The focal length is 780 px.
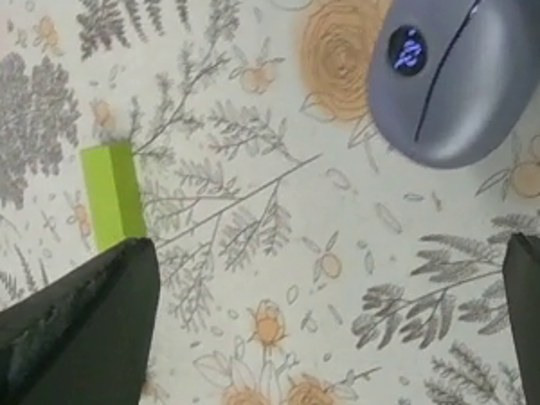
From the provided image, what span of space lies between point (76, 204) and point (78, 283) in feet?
0.984

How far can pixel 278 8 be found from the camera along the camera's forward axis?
281mm

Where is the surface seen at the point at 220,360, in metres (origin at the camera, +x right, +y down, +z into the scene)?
(-0.021, 0.069, 0.349)

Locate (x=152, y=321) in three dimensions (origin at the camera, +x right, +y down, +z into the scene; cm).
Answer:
(-2.1, 2.2, 14.6)

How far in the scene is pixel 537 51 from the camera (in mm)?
202

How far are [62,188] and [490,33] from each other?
0.278 metres

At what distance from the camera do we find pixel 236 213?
0.321 metres

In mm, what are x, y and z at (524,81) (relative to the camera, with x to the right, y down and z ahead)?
(68, -32, 201)

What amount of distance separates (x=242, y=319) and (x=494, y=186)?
13.8 cm

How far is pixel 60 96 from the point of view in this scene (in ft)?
1.315

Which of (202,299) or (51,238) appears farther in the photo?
(51,238)

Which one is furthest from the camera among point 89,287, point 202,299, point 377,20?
point 202,299

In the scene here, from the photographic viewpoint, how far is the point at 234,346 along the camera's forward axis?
0.340 m

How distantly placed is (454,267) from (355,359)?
6.2 cm

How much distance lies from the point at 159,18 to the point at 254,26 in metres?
0.058

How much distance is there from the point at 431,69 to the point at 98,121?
0.211 meters

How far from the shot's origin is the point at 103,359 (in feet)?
0.390

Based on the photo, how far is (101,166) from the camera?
1.190ft

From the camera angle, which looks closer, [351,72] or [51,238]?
[351,72]

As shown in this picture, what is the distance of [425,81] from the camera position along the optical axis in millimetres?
214

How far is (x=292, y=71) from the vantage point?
283mm

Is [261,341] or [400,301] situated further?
[261,341]

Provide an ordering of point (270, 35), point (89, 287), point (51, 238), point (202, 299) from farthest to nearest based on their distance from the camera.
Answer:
point (51, 238), point (202, 299), point (270, 35), point (89, 287)
